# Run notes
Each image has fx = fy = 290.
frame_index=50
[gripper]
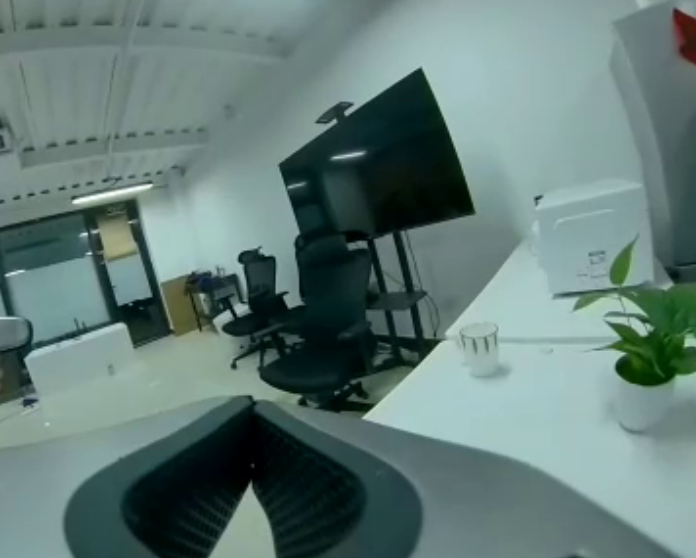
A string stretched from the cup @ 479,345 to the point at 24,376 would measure 5.12 meters.
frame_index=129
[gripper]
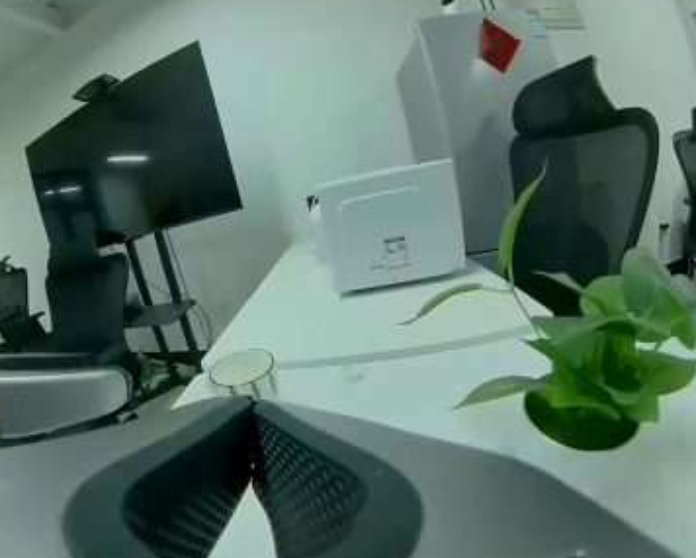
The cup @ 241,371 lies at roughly 0.34 meters from the camera.
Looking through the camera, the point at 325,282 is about 0.82 meters away.
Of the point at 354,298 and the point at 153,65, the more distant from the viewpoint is the point at 153,65.
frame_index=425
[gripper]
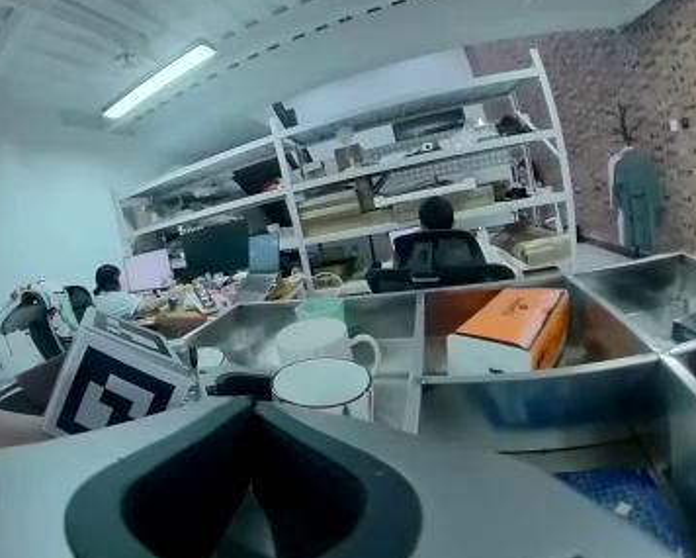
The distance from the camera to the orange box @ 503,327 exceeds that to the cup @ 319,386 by 0.06 meters.
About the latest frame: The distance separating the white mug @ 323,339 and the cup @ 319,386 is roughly 0.08 meters.
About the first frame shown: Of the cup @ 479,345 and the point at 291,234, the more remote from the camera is the point at 291,234.
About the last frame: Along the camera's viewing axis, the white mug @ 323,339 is 0.31 meters out.
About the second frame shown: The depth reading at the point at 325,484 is 0.08 meters.
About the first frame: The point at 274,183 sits 2.89 meters from the camera.
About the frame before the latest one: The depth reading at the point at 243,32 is 1.25 meters.
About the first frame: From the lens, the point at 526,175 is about 1.57 meters away.
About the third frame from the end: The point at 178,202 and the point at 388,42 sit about 4.20 meters from each other.
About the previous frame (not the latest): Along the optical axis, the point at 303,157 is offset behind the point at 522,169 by 0.57 meters.
